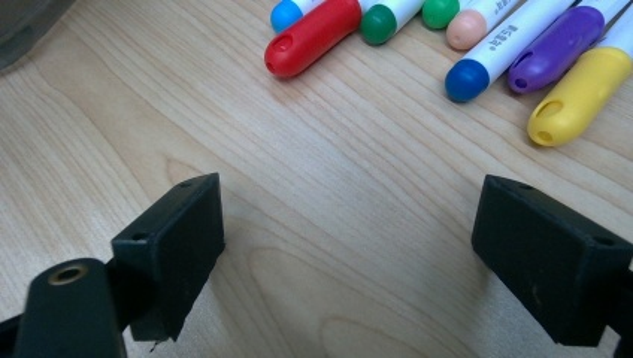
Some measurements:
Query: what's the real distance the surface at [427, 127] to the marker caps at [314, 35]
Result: approx. 0.057 metres
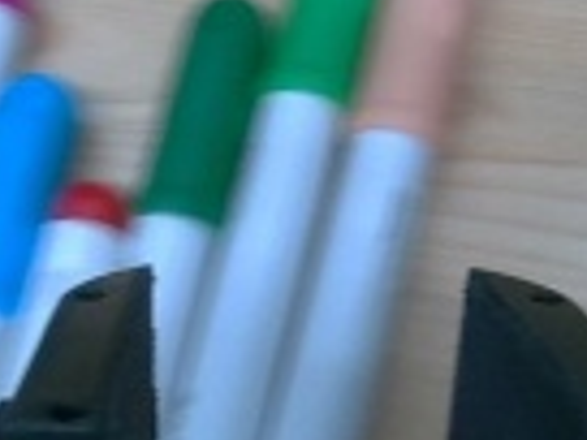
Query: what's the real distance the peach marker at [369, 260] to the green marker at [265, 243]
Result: approx. 0.017 metres
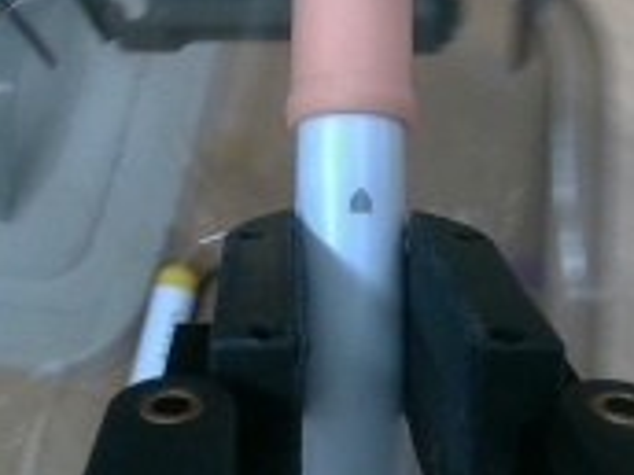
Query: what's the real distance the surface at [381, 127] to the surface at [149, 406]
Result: approx. 0.047 metres
